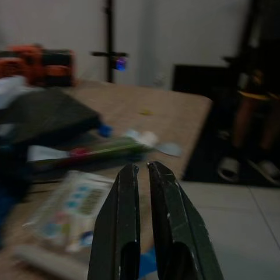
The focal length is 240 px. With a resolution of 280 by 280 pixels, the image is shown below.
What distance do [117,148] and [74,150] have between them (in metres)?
0.05

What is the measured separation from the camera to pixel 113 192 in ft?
0.28

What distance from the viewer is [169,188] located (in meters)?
0.08

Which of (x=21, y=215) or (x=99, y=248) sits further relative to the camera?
(x=21, y=215)

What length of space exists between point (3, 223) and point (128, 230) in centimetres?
19.2

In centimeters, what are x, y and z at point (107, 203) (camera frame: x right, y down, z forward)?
(-1.1, 2.2, 8.2)

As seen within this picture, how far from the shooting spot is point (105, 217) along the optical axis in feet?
0.25

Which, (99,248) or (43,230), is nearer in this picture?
(99,248)

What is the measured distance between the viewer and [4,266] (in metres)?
0.17

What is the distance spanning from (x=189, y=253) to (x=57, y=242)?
6.24 inches

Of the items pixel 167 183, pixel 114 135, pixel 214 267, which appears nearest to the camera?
pixel 214 267

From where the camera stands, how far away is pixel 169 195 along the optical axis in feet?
0.26

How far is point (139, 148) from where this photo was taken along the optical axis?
0.30 m

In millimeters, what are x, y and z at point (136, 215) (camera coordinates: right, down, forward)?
(-1, 23, 73)

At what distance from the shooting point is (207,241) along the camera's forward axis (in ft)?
0.22

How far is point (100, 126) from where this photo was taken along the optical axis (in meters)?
0.33
